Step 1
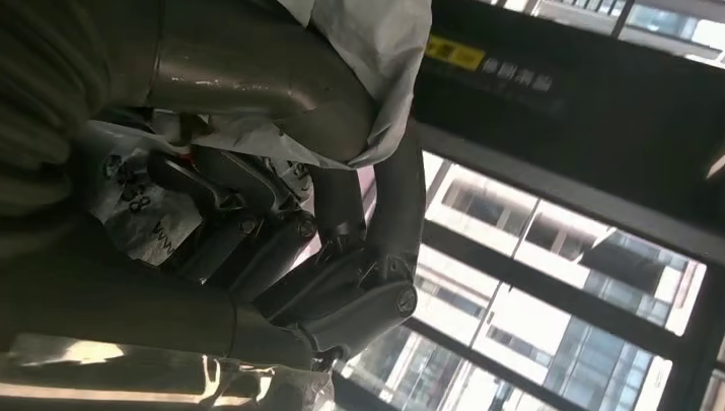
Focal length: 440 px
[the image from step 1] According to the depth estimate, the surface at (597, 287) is 278 cm from the camera.
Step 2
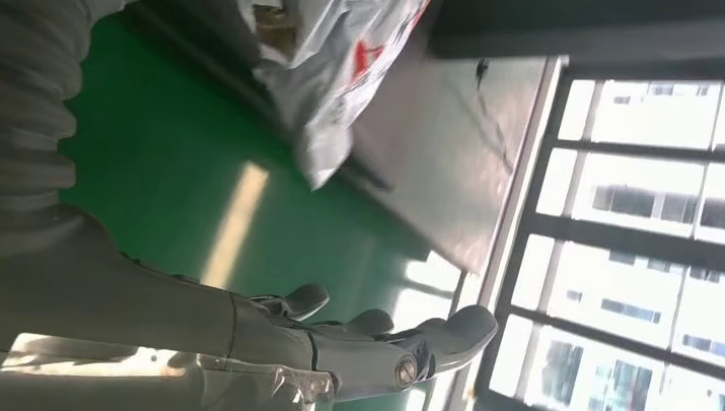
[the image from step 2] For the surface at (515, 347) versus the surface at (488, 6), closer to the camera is the surface at (488, 6).
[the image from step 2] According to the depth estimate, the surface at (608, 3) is 34 cm from the camera.
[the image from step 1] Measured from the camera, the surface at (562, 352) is 266 cm away.
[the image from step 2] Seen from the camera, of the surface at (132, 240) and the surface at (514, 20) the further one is the surface at (514, 20).
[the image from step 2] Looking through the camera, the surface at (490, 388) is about 276 cm away.
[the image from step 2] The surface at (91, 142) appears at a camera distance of 28 cm.
